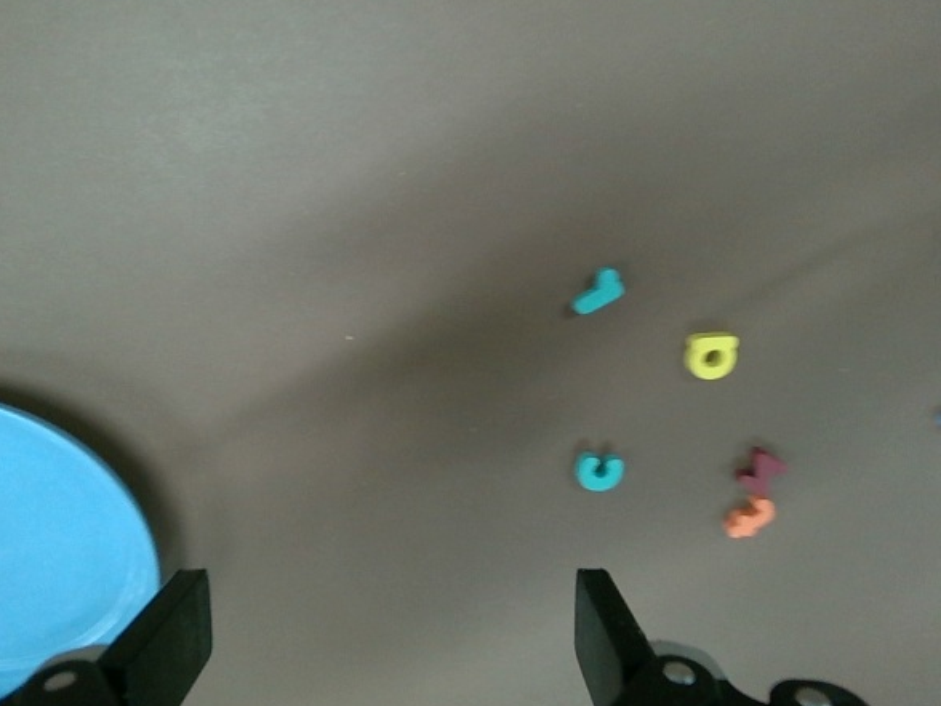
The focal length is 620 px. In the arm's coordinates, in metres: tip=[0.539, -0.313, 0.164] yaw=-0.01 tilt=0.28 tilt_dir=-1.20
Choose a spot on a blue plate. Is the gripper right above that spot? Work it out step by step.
Blue plate: at (36, 548)
Where the gripper would land: (377, 357)
Gap right in the image: about -0.187 m
Gap up in the image: about -0.095 m
Image right, in the arm's axes = (cos(yaw), sin(yaw)) = (cos(-0.01), sin(-0.01)) = (1.000, -0.010)
Image up, in the arm's axes = (-sin(yaw), cos(yaw)) = (0.010, 1.000)
Move = gap right * image right + gap up * image up = -0.187 * (1.000, -0.010) + (-0.095) * (0.010, 1.000) = (-0.188, -0.093) m
Target = tip + move = (0.539, -0.313) + (-0.188, -0.093) = (0.351, -0.406) m
Distance to move = sqrt((-0.188)^2 + (-0.093)^2) = 0.210 m
Lined up (within 0.02 m)? 0.210 >= 0.02, so no
